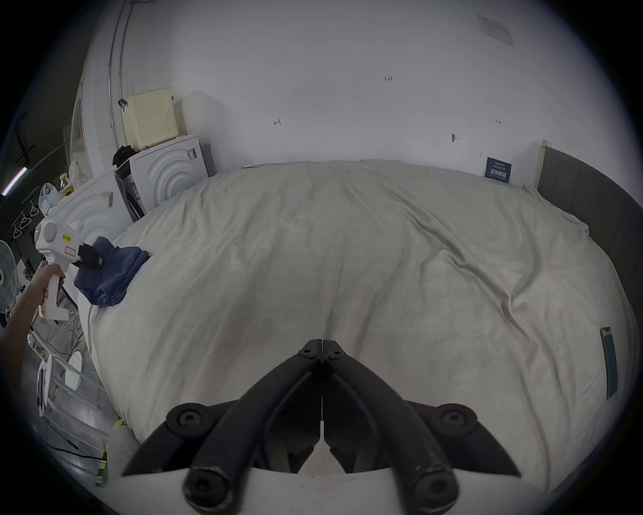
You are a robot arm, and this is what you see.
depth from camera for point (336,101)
777 mm
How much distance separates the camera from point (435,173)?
659 mm
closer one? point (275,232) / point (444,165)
Point (275,232)
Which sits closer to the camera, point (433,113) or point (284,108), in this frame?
Point (433,113)
